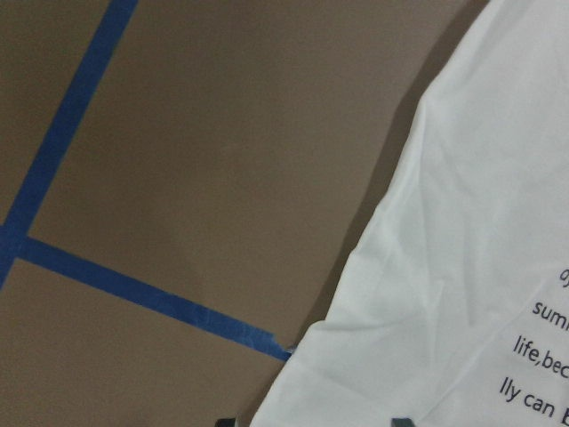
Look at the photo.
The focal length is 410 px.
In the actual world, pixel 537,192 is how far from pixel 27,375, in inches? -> About 10.1 inches
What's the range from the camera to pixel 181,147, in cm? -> About 18.4 centimetres
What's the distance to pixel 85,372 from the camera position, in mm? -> About 181 millimetres
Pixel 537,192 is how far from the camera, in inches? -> About 8.4 inches
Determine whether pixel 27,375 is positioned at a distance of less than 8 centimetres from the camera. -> No
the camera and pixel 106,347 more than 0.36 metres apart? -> No
